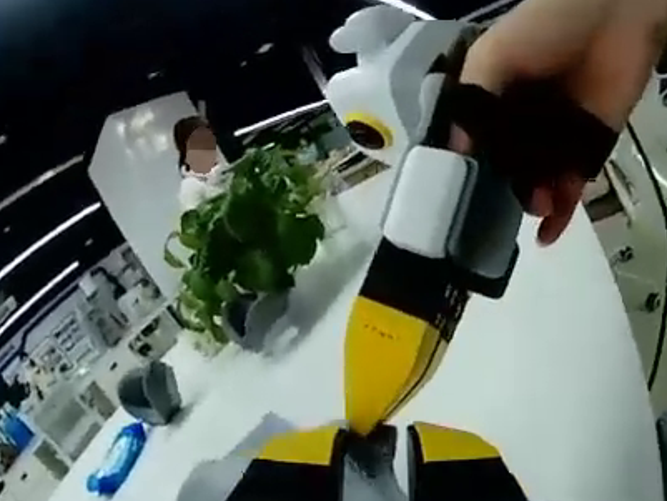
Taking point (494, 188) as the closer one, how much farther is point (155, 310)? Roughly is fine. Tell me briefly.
That's about 2.85 metres.
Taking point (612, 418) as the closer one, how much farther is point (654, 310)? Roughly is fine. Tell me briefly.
That's about 0.74 metres.
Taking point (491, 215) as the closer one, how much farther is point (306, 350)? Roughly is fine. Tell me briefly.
That's about 0.38 metres.
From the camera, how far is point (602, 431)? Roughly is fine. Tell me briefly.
0.14 metres or so.
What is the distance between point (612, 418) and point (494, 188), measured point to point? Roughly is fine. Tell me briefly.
Around 0.17 metres, point to point.
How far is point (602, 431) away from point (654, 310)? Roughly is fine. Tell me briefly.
1.27 metres or so.
